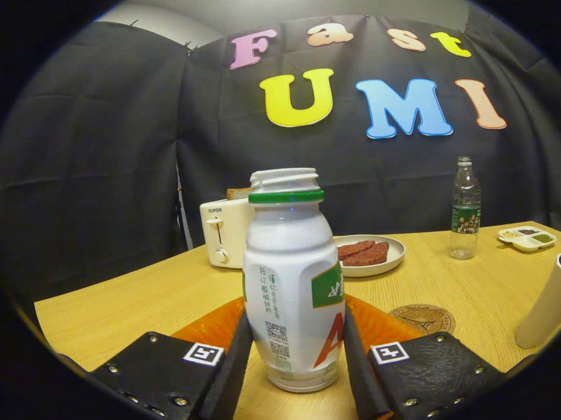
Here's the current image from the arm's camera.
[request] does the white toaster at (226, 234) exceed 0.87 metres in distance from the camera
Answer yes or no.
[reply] No
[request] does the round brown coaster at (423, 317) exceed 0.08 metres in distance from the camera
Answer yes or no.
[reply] Yes
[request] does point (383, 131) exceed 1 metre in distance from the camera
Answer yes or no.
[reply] No
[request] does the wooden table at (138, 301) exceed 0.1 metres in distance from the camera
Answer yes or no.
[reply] Yes
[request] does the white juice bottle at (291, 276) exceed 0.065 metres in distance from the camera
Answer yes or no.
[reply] Yes
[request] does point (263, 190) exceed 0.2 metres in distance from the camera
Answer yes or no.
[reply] No
